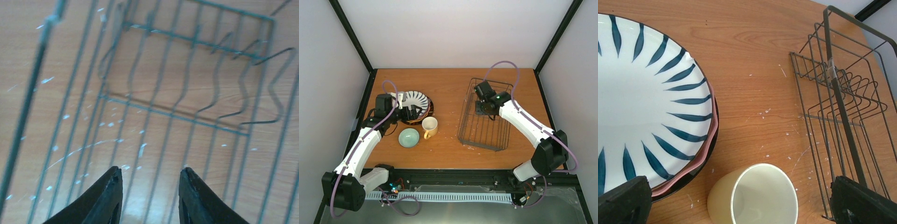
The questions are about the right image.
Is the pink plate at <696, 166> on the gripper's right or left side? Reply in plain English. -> Relative to the end effector, the pink plate at <696, 166> falls on the left.
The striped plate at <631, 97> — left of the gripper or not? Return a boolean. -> True
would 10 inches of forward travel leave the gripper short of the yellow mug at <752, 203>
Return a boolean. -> False
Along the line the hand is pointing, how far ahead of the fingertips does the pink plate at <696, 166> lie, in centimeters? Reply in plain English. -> For the fingertips to be even with the pink plate at <696, 166>, the arm must advance 9.3 centimeters.
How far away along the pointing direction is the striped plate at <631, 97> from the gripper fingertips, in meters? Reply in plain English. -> The fingertips would come level with the striped plate at <631, 97> after a forward move of 0.123 meters.
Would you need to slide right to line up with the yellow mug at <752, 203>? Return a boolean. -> True
